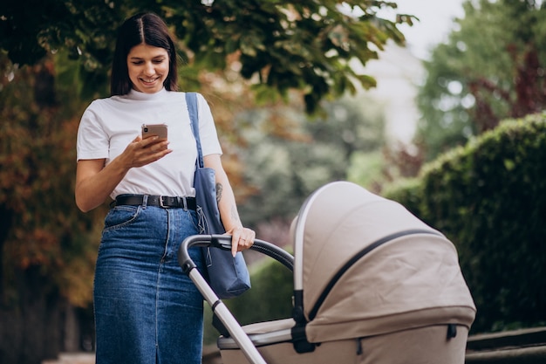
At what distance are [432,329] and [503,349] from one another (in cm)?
282

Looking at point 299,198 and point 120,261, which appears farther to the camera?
point 299,198

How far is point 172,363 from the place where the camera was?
10.9 feet

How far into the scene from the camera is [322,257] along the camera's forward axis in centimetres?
299

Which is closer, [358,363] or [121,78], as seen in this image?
[358,363]

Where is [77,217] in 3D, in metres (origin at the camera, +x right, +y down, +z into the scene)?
(-2.75, 0.50, 11.06)

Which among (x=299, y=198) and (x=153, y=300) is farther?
(x=299, y=198)

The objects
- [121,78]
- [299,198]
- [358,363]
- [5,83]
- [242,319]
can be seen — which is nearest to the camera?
[358,363]

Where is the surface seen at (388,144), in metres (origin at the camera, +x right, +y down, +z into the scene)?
(5.60, -1.82, 38.12)

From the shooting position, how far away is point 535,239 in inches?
243

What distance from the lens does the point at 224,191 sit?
3.51m

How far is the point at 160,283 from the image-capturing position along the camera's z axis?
3291mm

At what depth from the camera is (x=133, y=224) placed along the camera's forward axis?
3.26 meters

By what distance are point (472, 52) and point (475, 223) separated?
2197cm

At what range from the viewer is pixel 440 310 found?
284 cm

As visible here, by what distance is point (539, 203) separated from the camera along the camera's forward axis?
6.07 m

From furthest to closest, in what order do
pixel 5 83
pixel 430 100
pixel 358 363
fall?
pixel 430 100, pixel 5 83, pixel 358 363

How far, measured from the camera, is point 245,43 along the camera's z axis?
5566 mm

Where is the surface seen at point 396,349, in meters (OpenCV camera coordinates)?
(0.45, 0.61, 2.85)

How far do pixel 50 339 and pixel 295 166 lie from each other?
2474cm

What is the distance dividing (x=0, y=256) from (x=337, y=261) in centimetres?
927

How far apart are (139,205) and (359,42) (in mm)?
3071

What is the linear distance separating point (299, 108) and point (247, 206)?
60.8ft
